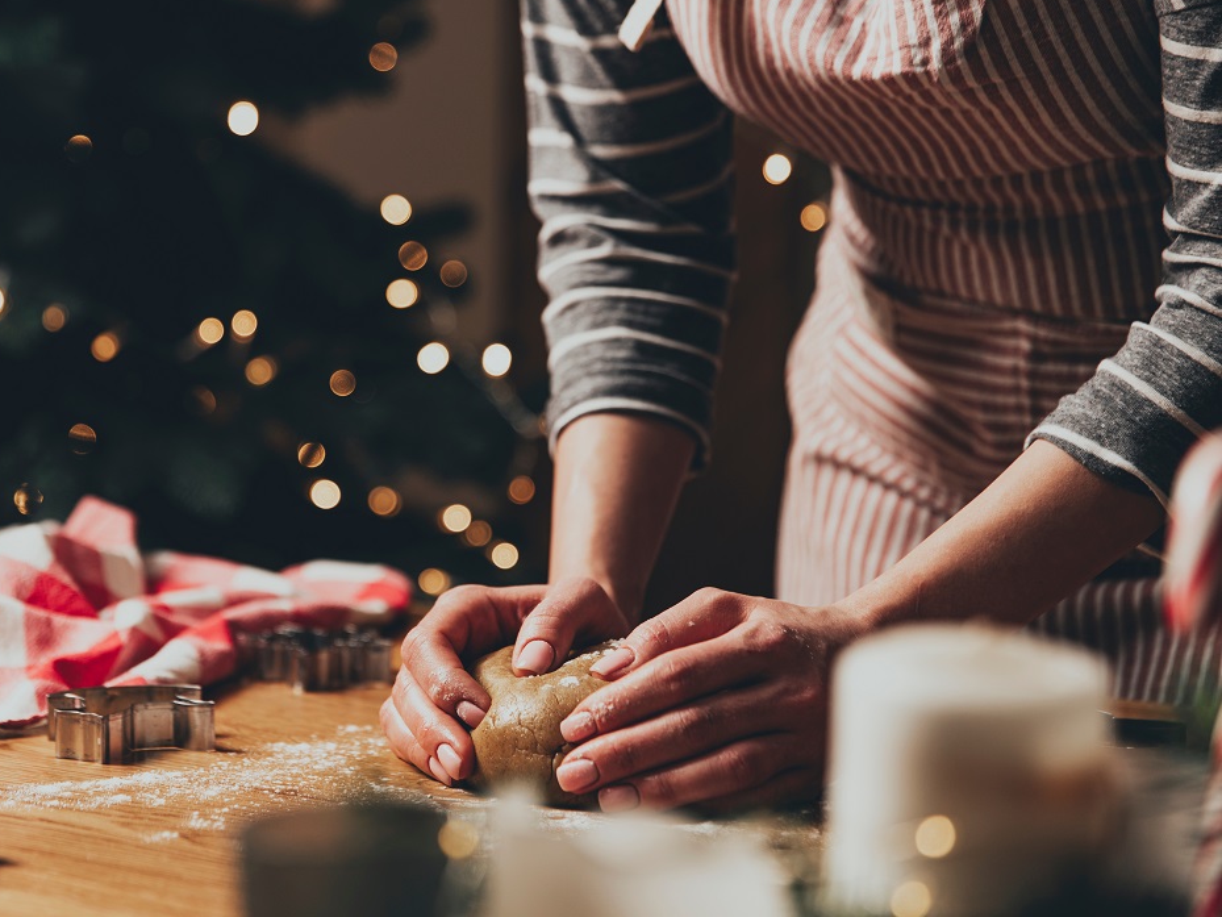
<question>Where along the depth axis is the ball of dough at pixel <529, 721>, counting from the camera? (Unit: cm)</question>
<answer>I'd estimate 106.3 cm.</answer>
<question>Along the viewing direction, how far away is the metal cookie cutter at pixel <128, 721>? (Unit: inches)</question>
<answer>Somewhere near 43.5 in.</answer>
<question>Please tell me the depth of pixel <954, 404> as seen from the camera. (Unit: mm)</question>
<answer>1338 mm from the camera.</answer>
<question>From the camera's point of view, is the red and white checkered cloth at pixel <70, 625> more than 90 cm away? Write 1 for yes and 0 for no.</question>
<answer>1</answer>
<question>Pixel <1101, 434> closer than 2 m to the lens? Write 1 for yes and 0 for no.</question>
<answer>1</answer>
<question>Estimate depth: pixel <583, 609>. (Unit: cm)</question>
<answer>That's 111.9 cm.</answer>
